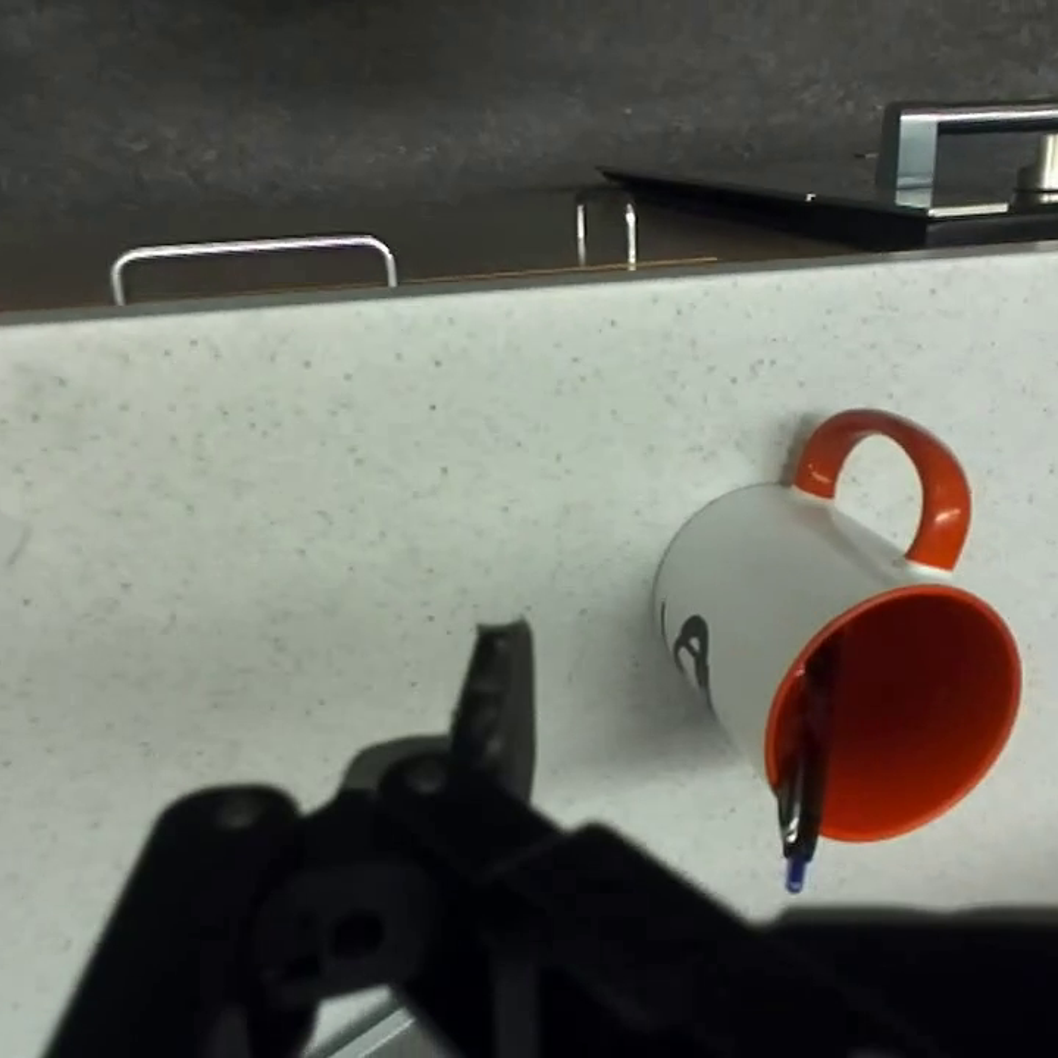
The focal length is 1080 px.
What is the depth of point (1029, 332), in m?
0.395
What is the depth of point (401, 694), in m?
0.373
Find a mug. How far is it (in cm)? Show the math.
Position in the image: (770, 581)
Edges: (775, 482), (945, 812)
Apparent size = √((945 − 775)² + (812 − 482)²) = 371 px
Physical size ≈ 12.1 cm
Depth = focal length × physical size / apparent size = 1080 × 12.1 / 371 = 35.2 cm
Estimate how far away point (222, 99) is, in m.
1.096
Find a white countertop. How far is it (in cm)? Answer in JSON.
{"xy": [100, 515], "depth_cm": 32.6}
